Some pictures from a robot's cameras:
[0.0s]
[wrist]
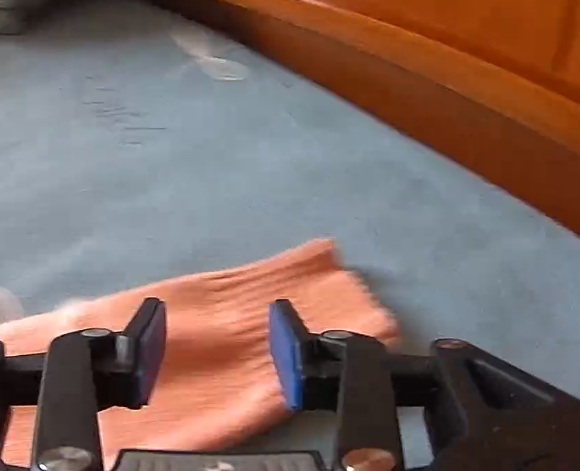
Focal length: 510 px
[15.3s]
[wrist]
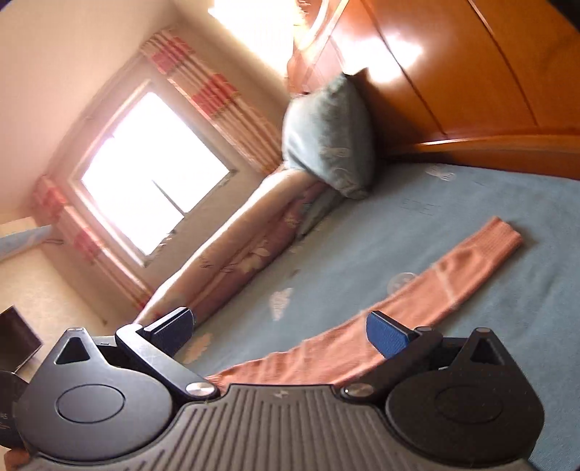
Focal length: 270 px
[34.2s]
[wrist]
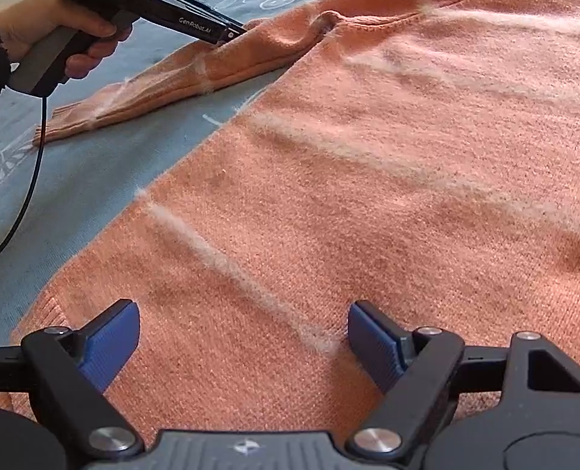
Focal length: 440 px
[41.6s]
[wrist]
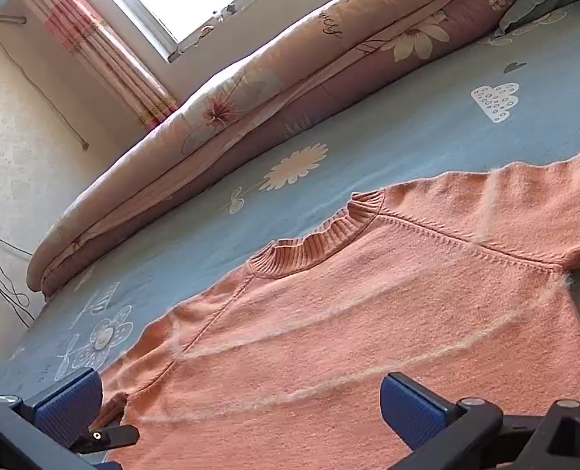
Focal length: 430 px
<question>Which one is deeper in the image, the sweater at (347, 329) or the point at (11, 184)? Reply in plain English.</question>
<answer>The point at (11, 184) sits farther back.</answer>
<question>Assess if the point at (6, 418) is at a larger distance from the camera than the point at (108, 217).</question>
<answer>no</answer>
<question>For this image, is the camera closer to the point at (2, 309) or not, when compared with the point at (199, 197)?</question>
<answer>no</answer>
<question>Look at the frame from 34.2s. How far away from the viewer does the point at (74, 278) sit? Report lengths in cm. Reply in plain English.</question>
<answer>It's about 23.9 cm away.</answer>
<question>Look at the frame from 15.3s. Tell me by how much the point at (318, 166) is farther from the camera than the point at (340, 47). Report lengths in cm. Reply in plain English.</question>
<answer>Something like 24.0 cm.</answer>
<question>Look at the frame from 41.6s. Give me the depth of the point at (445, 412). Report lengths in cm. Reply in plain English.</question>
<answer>That's 9.5 cm.</answer>
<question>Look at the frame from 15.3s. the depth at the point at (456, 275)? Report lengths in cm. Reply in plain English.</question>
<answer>Somewhere near 29.7 cm.</answer>
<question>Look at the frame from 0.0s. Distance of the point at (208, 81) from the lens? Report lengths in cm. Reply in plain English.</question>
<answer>Depth: 36.9 cm.</answer>
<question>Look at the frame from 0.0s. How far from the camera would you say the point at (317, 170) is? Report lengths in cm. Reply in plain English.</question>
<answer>28.6 cm, roughly.</answer>
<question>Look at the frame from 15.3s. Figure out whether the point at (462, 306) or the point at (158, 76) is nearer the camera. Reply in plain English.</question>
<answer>Pretty sure it's the point at (462, 306).</answer>
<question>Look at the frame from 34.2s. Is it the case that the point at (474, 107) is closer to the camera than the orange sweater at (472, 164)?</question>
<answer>no</answer>
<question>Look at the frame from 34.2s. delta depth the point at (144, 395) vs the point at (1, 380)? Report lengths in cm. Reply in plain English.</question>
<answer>8.6 cm, approximately.</answer>
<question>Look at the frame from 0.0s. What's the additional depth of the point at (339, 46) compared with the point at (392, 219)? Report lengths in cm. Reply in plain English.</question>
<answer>10.6 cm.</answer>
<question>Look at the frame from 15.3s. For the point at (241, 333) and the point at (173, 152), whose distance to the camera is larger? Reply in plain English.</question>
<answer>The point at (173, 152) is farther.</answer>
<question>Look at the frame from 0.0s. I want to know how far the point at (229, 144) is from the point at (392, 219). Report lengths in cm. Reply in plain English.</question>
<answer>roughly 11.3 cm</answer>
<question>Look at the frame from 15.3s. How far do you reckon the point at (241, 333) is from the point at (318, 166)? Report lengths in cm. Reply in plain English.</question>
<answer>Estimated: 55.9 cm.</answer>
